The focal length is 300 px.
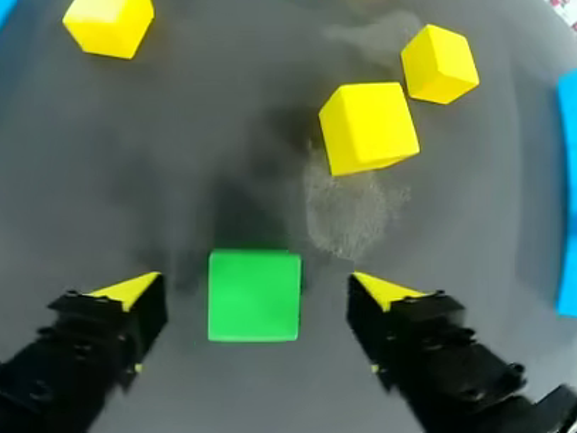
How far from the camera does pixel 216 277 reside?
0.088 m

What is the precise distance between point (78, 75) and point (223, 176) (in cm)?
8.9

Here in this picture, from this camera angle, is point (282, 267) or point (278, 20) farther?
point (278, 20)

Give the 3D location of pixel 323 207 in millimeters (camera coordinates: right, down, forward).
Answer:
(15, -3, 125)

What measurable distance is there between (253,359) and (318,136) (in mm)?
100

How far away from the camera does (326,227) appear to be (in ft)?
0.409

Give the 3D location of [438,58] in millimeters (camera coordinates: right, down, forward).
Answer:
(70, -68, 110)

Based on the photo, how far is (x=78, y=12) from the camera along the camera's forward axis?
0.079 m

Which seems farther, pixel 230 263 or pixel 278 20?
pixel 278 20

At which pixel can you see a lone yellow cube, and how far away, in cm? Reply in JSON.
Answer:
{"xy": [108, 16], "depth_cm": 8.3}

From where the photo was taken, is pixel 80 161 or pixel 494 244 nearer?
pixel 80 161

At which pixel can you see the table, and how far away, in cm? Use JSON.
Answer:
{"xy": [203, 139], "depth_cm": 11.7}

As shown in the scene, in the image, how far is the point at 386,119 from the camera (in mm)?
99

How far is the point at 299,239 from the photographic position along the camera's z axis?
0.402 feet

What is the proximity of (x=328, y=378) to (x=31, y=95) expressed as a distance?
198 millimetres

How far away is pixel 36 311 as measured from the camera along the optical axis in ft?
0.325

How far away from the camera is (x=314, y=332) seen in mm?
122

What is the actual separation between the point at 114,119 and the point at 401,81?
141 mm

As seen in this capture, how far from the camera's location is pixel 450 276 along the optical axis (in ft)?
0.444
